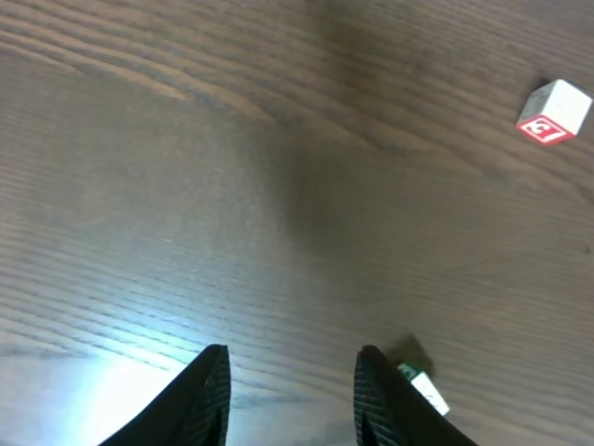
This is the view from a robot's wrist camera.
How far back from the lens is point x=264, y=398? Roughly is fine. About 27 centimetres
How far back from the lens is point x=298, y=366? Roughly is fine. About 27 centimetres
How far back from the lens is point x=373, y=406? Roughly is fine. About 8 centimetres
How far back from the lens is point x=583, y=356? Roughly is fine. About 30 centimetres
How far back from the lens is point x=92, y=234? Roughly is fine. About 26 centimetres
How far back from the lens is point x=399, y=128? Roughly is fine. About 29 centimetres
